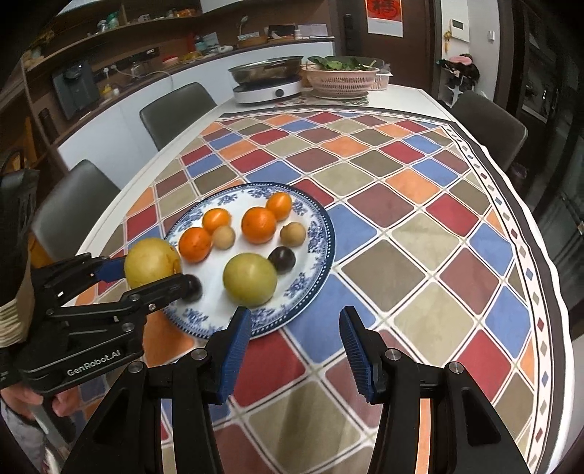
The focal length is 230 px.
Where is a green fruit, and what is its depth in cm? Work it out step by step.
Location: (250, 279)
Edges: (223, 272), (276, 286)
Apparent size = √((276 − 223)² + (286 − 272)²) = 55 px
True size ≈ 4.7 cm
Distance = focal length × true size / apparent size = 230 × 4.7 / 55 = 19.7 cm
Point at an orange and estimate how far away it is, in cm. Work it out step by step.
Location: (258, 222)
Edges: (258, 206), (258, 243)
Apparent size = 243 − 206 = 37 px
True size ≈ 3.9 cm
Distance = focal length × true size / apparent size = 230 × 3.9 / 37 = 24.2 cm
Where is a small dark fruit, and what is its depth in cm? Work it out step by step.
Location: (283, 257)
Edges: (275, 248), (290, 269)
Apparent size = √((290 − 275)² + (269 − 248)²) = 26 px
True size ≈ 2.5 cm
Distance = focal length × true size / apparent size = 230 × 2.5 / 26 = 22.1 cm
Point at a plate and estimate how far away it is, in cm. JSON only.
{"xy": [210, 315], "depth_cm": 19.9}
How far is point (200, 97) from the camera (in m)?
0.758
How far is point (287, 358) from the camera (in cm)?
17.6
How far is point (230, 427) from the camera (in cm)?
14.1
